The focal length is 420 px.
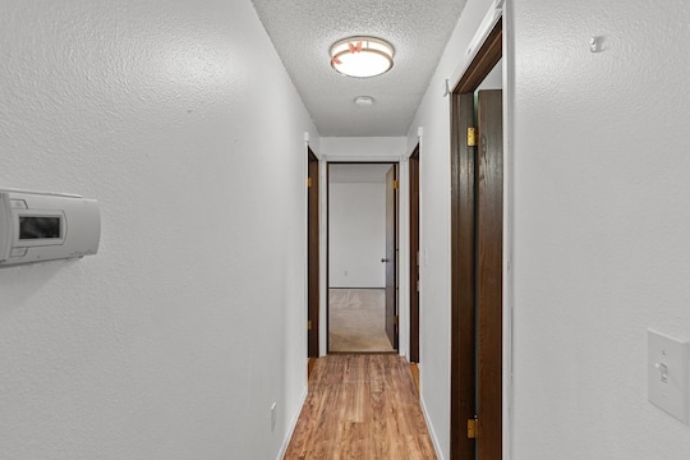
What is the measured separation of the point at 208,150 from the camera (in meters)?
1.35

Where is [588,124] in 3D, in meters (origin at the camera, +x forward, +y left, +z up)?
(0.82, -0.48, 0.21)

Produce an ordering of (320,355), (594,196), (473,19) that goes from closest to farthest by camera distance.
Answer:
(594,196) → (473,19) → (320,355)

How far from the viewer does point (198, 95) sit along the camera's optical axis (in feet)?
4.13

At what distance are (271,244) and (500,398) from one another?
1368 millimetres

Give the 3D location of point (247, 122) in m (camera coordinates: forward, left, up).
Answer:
(1.78, 0.41, 0.45)

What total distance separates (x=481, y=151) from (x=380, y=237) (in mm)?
7049

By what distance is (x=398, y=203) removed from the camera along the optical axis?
14.5 ft

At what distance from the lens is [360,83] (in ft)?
9.16

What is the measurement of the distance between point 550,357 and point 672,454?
40 centimetres

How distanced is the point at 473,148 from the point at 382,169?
522 centimetres

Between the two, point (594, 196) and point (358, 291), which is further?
point (358, 291)

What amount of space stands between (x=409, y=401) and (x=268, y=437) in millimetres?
1443

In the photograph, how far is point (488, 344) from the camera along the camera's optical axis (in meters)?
2.00

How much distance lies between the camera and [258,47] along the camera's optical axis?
6.35 ft

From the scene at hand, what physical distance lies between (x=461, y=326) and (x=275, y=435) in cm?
115

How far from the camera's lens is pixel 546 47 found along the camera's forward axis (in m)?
1.01

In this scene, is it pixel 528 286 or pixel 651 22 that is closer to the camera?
pixel 651 22

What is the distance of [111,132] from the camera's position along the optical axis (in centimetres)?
84

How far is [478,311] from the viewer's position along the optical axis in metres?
2.05

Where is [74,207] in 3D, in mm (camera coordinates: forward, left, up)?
(696, 434, 36)

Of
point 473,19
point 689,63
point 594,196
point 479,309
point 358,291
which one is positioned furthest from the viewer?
point 358,291

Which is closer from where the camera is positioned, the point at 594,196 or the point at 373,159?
the point at 594,196
